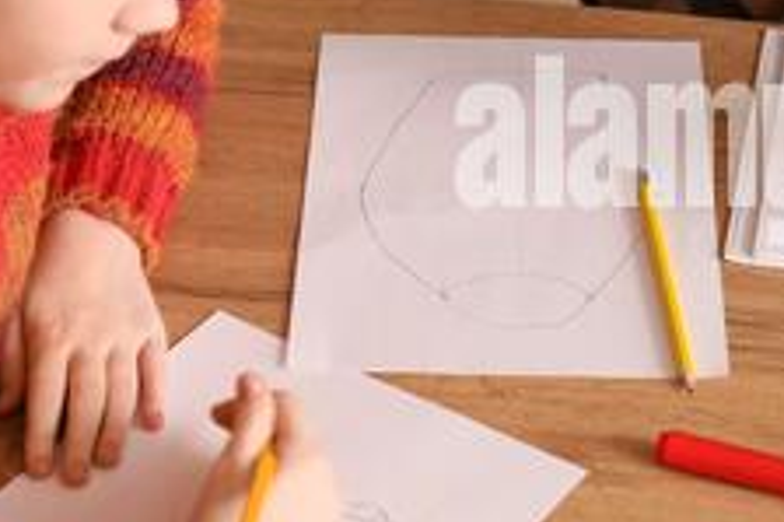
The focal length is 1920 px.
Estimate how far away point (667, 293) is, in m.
0.876
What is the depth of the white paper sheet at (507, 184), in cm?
89.5
